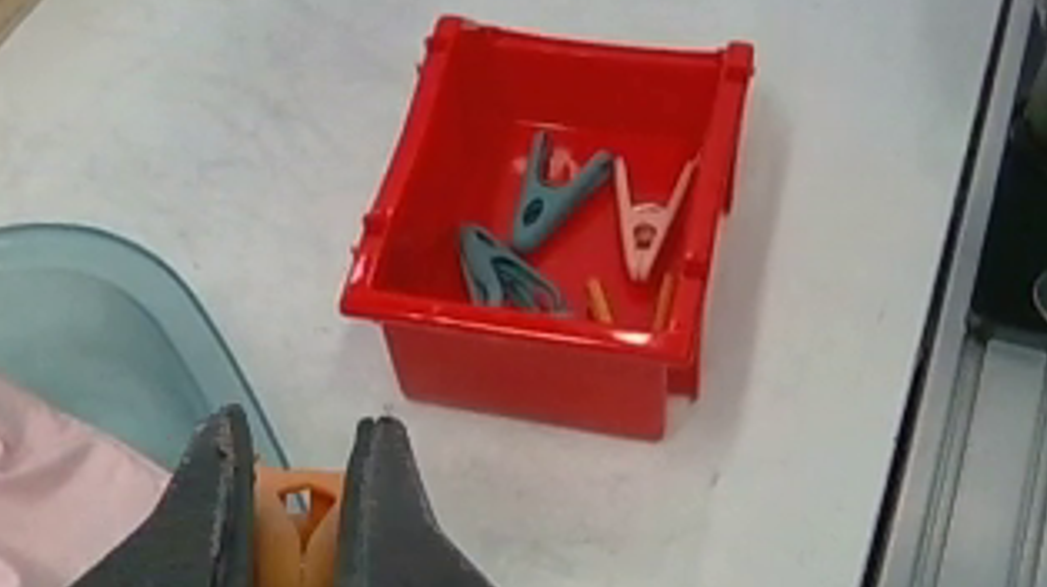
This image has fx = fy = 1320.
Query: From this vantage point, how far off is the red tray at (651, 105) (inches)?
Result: 21.5 inches
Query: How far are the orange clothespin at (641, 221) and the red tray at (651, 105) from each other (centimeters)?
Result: 5.8 centimeters
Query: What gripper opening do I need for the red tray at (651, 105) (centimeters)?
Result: 11.8 centimeters
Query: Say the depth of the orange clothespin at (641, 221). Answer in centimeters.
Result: 52.0 centimeters
